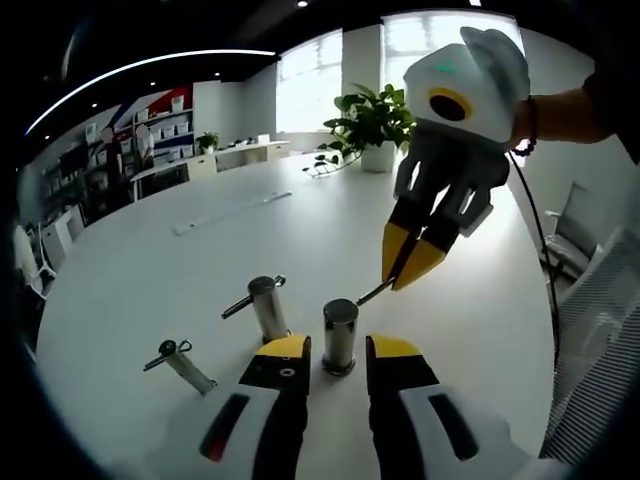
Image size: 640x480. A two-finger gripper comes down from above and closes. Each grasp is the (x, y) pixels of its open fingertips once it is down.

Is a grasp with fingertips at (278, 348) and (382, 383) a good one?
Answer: No

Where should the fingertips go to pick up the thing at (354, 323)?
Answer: [[308, 337], [370, 340]]

